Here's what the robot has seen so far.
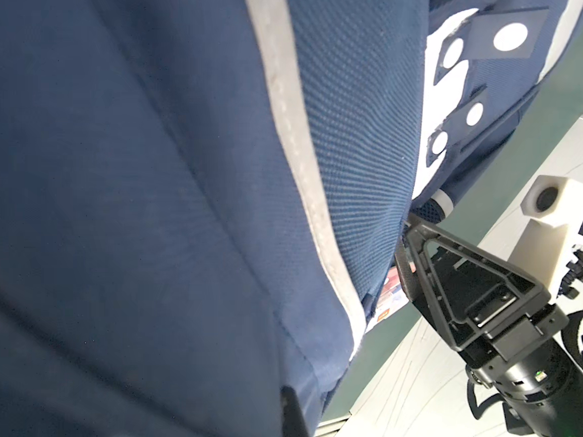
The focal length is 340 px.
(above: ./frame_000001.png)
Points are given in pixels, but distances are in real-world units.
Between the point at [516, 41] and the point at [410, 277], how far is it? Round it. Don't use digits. fifteen centimetres
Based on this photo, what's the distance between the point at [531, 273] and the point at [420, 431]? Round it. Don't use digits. fifty-five centimetres
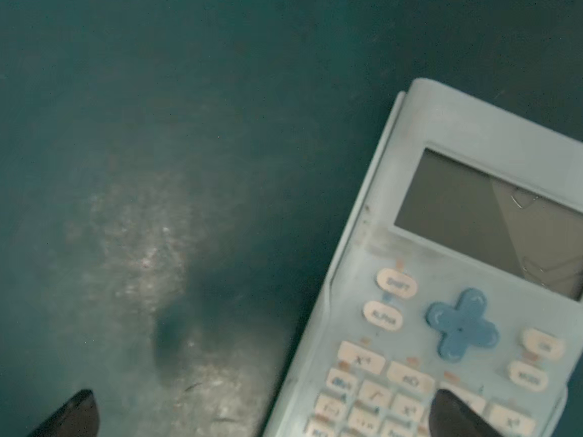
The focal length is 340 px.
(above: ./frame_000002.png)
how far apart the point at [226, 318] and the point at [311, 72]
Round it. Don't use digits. eight centimetres
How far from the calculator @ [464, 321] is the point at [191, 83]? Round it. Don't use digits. eleven centimetres
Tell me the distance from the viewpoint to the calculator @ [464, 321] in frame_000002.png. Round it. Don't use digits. eleven centimetres
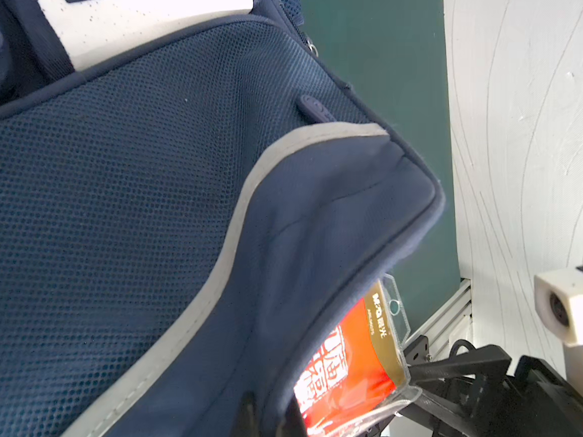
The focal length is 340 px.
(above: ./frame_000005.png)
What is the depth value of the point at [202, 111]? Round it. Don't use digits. sixteen centimetres
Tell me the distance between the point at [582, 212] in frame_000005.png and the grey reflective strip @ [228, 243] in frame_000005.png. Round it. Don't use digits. sixty-five centimetres
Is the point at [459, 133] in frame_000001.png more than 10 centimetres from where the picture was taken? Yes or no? yes
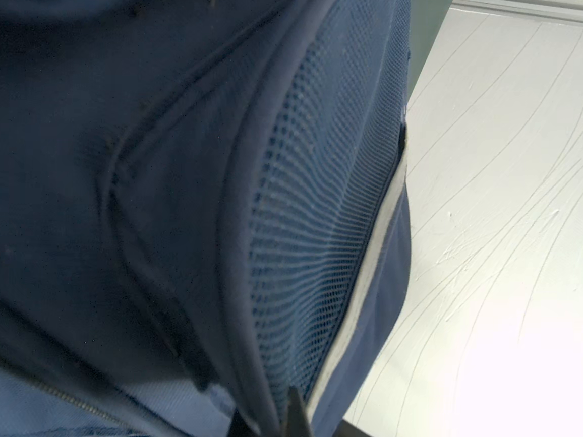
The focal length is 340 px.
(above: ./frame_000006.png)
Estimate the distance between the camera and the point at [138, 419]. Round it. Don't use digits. nine centimetres
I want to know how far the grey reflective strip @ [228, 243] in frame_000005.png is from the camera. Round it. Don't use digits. fifteen centimetres
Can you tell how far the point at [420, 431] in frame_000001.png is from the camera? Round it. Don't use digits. sixty-seven centimetres
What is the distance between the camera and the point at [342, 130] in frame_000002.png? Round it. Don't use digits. eleven centimetres
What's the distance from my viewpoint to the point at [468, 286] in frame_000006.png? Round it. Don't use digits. sixty-nine centimetres
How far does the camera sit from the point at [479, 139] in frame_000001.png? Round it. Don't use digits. twenty-five centimetres
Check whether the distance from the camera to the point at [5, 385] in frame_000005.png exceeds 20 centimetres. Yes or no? no
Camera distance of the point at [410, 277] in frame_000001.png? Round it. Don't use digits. twenty-five centimetres
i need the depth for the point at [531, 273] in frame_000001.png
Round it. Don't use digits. twenty-five centimetres
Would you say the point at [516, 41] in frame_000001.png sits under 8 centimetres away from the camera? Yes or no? no
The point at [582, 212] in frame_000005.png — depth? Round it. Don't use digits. fifty-eight centimetres
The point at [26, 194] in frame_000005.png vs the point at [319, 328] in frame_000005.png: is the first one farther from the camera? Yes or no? yes
